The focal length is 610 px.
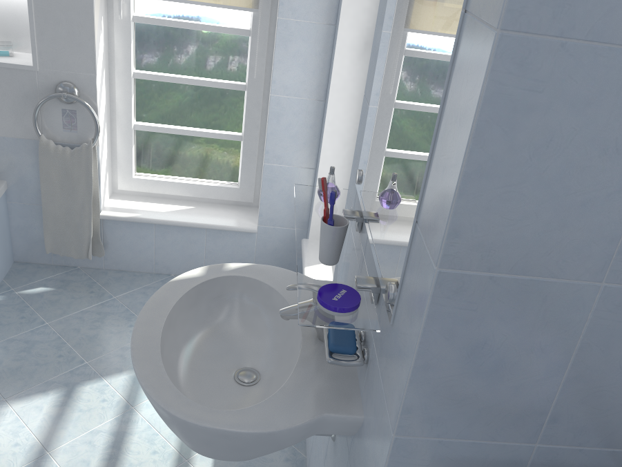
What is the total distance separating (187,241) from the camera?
3.09 m

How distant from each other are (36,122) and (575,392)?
2.50 meters

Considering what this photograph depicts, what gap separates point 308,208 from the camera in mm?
1518

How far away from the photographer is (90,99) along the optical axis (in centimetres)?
273

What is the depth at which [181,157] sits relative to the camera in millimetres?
3090

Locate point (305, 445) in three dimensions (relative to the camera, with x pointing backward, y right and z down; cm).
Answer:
(-229, -2, 79)

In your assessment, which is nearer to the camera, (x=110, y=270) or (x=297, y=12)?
(x=297, y=12)

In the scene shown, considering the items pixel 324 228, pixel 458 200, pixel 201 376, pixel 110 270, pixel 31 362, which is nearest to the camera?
pixel 458 200

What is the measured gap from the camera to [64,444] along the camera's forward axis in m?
2.16

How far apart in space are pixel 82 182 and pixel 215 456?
1.85 metres

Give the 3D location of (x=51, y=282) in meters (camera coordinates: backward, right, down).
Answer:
(-2.99, -1.26, 0.24)

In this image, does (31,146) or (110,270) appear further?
(110,270)

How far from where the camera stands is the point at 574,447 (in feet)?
3.50

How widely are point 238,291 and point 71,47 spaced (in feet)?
5.07

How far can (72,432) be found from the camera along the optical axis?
2209mm

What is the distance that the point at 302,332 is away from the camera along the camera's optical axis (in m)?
1.52

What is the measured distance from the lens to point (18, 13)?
273cm

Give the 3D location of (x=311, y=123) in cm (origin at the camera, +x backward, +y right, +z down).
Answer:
(-282, 0, -51)

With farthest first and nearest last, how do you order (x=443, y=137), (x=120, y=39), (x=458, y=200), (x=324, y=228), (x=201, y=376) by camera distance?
1. (x=120, y=39)
2. (x=201, y=376)
3. (x=324, y=228)
4. (x=443, y=137)
5. (x=458, y=200)

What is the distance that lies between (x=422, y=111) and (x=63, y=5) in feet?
6.84

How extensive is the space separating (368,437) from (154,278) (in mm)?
2128

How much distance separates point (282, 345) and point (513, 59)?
41.5 inches

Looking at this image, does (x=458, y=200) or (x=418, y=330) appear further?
(x=418, y=330)
